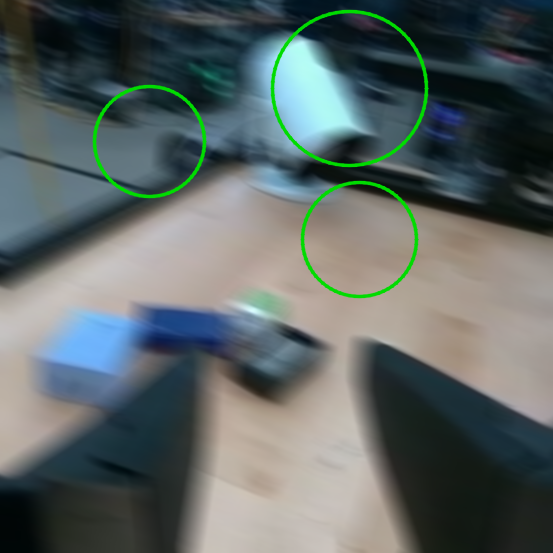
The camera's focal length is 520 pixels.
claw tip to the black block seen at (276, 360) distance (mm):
239
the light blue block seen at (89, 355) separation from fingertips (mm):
221
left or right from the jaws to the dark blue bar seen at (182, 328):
left
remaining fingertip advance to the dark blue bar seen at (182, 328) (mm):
228
